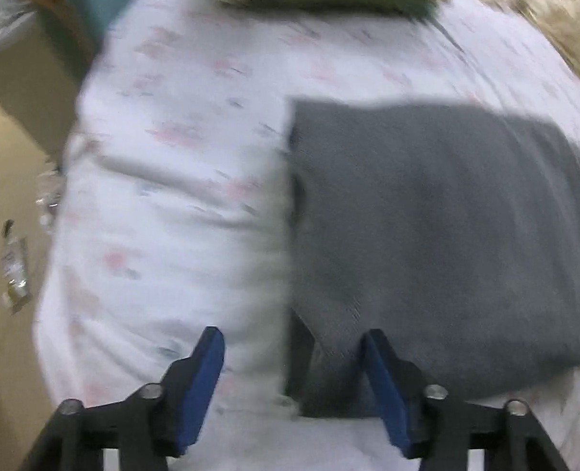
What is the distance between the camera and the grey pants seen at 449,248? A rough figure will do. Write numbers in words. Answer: one hundred forty millimetres
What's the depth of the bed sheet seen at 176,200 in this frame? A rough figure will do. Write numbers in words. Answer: two hundred twelve millimetres
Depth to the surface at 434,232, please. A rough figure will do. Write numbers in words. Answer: one hundred forty-four millimetres
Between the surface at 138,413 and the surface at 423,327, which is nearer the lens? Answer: the surface at 138,413
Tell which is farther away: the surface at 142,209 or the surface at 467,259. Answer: the surface at 142,209
